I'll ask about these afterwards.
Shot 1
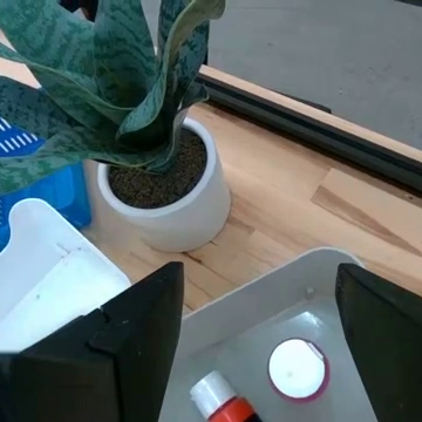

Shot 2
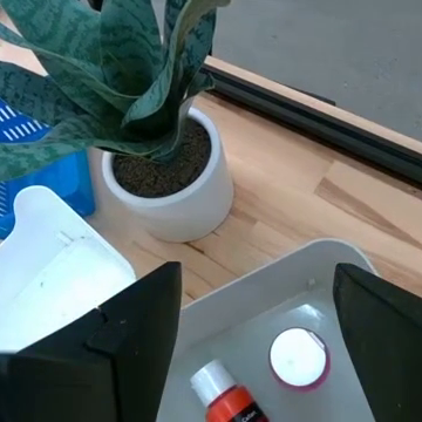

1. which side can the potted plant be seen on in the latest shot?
left
